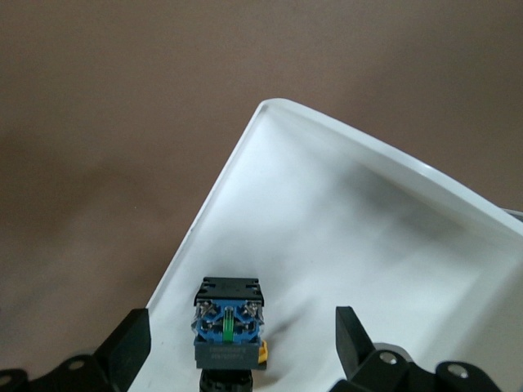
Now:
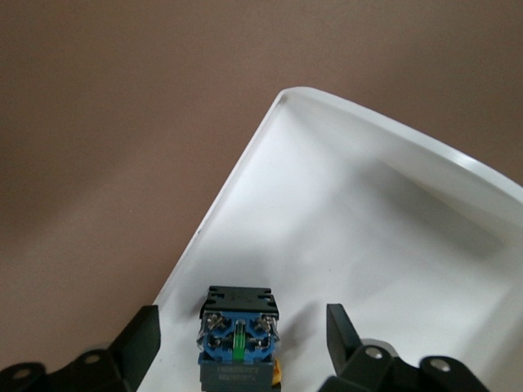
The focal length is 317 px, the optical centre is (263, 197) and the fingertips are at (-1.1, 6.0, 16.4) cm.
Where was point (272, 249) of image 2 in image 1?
[259, 244]
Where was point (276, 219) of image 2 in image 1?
[263, 217]
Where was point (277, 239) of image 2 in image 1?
[263, 235]
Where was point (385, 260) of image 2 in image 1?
[363, 253]
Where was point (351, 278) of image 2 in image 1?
[331, 269]
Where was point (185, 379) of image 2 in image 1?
[183, 358]
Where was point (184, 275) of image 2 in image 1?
[180, 268]
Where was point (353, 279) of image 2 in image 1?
[333, 270]
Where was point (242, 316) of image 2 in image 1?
[231, 303]
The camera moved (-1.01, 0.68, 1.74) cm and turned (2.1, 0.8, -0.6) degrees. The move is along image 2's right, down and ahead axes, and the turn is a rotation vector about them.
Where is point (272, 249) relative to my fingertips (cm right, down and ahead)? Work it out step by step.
In image 1: (259, 244)
Lens distortion: small
Corrected for the turn = (259, 244) rotated by (-2.1, -0.8, 0.6) degrees = (254, 256)
Disparity in x = 254 − 272 = -18 px
Pixels from centre = 254 − 263 = -9 px
Depth = (focal length × move right − pixels from centre × move ahead) ÷ disparity = (317 × (-1.01) − (-9) × 1.74) ÷ (-18) = (-320.17 − (-15.66)) ÷ (-18) = -304.51 ÷ (-18) = 16.9 cm
Right of the camera = (x − centre x) × depth ÷ focal length = (272 − 263) × 16.9 ÷ 317 = 0.5 cm
Down from the camera = (y − centre y) × depth ÷ focal length = (249 − 197) × 16.9 ÷ 317 = 2.8 cm
From the fingertips = (right, down, depth) − fingertips = (0.5, 2.8, 16.9) − (-1.1, 6.0, 16.4) = (1.6, -3.2, 0.5) cm
Would the fingertips close on that exact spot? no
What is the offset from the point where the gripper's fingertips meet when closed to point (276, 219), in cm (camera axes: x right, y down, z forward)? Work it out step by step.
In image 1: (263, 217)
Lens distortion: small
Corrected for the turn = (263, 217) rotated by (-2.1, -0.8, 0.6) degrees = (258, 229)
Disparity in x = 258 − 276 = -18 px
Pixels from centre = 258 − 263 = -5 px
Depth = (focal length × move right − pixels from centre × move ahead) ÷ disparity = (317 × (-1.01) − (-5) × 1.74) ÷ (-18) = (-320.17 − (-8.7)) ÷ (-18) = -311.47 ÷ (-18) = 17.3 cm
Right of the camera = (x − centre x) × depth ÷ focal length = (276 − 263) × 17.3 ÷ 317 = 0.7 cm
Down from the camera = (y − centre y) × depth ÷ focal length = (219 − 197) × 17.3 ÷ 317 = 1.2 cm
From the fingertips = (right, down, depth) − fingertips = (0.7, 1.2, 17.3) − (-1.1, 6.0, 16.4) = (1.8, -4.8, 0.9) cm
Would the fingertips close on that exact spot? no
